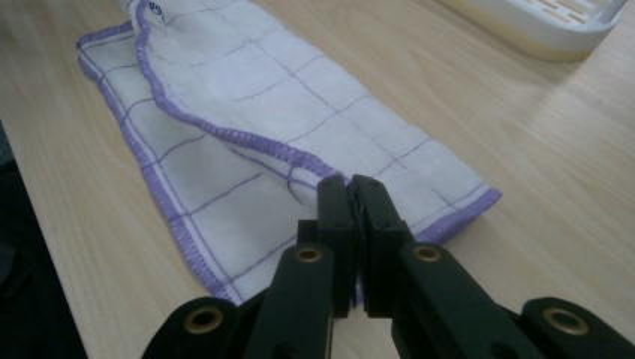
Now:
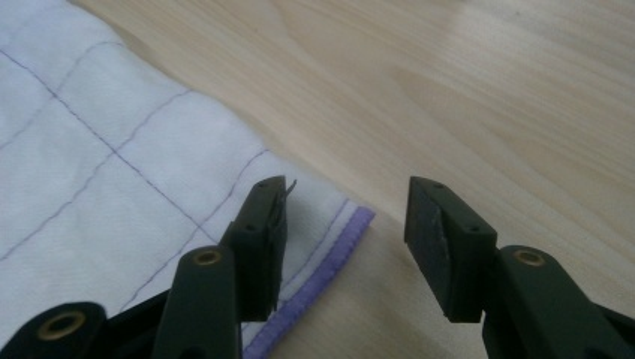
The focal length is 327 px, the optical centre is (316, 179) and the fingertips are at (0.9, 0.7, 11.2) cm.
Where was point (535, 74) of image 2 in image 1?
[610, 146]
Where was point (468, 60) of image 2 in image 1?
[558, 126]
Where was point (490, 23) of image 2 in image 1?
[577, 105]
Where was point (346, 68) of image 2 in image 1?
[468, 114]
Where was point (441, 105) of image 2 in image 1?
[535, 152]
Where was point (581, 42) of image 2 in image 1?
out of view
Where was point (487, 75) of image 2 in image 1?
[572, 139]
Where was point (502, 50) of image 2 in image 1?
[586, 125]
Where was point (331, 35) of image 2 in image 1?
[459, 90]
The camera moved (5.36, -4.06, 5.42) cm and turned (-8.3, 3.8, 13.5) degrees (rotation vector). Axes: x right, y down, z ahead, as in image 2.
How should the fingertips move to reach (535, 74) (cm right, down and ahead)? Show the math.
In image 1: (610, 146)
Lens distortion: small
With the camera's turn undone = (610, 146) rotated by (8.3, -3.8, -13.5) degrees = (563, 36)
Parallax in y = 36 - 74 = -38 px
Pixels from centre = 36 - 179 = -143 px
Depth = (focal length · move down - pixels from centre · move ahead) / parallax = (327 · (-4.06) - (-143) · 5.42) / (-38) = (-1327.62 - (-775.06)) / (-38) = -552.56 / (-38) = 14.5 cm
Right of the camera ≈ 9.8 cm
Down from the camera ≈ -4.8 cm
From the fingertips = (right, down, depth) - fingertips = (9.8, -4.8, 14.5) - (0.9, 0.7, 11.2) = (8.9, -5.5, 3.3) cm
Would the fingertips close on that exact spot? no
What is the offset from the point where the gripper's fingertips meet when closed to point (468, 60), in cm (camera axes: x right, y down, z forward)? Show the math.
In image 1: (558, 126)
Lens distortion: small
With the camera's turn undone = (558, 126) rotated by (8.3, -3.8, -13.5) degrees = (512, 26)
Parallax in x = 512 - 468 = 44 px
Pixels from centre = 512 - 316 = 196 px
Depth = (focal length · move right - pixels from centre · move ahead) / parallax = (327 · 5.36 - 196 · 5.42) / 44 = (1752.72 - 1062.32) / 44 = 690.4 / 44 = 15.7 cm
Right of the camera = (x - centre x) · depth / focal length = (468 - 316) · 15.7 / 327 = 7.3 cm
Down from the camera = (y - centre y) · depth / focal length = (60 - 179) · 15.7 / 327 = -5.7 cm
From the fingertips = (right, down, depth) - fingertips = (7.3, -5.7, 15.7) - (0.9, 0.7, 11.2) = (6.4, -6.4, 4.5) cm
Would the fingertips close on that exact spot? no
